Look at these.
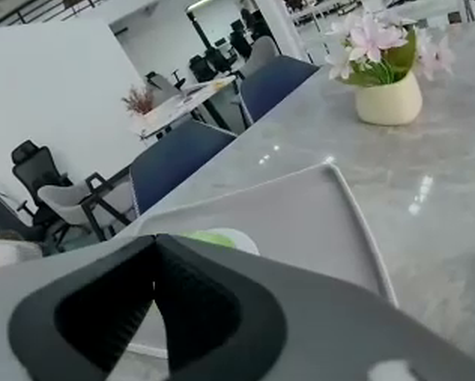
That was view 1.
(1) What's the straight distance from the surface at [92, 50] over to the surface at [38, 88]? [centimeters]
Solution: 88 centimeters.
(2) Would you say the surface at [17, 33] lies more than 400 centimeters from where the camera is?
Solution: No.
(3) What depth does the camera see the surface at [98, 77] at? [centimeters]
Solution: 225 centimeters.
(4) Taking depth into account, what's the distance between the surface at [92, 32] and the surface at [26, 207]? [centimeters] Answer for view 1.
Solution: 242 centimeters.
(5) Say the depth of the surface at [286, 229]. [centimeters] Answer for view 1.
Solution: 35 centimeters.
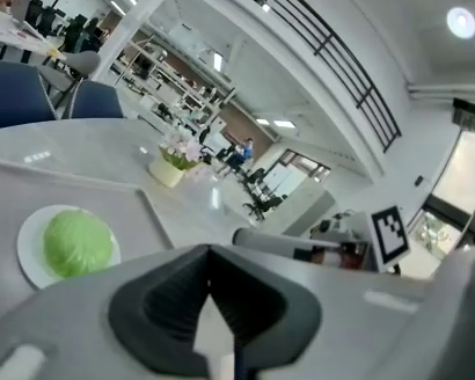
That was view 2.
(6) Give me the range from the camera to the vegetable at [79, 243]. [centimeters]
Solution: 16 centimeters.
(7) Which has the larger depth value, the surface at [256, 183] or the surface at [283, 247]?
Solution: The surface at [256, 183].
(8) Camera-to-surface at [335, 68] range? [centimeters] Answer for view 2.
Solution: 262 centimeters.
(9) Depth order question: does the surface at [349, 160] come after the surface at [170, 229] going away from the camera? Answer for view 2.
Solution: Yes.
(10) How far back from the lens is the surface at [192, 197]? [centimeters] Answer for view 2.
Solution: 69 centimeters.
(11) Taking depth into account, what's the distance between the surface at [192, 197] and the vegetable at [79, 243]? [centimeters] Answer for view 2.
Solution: 54 centimeters.
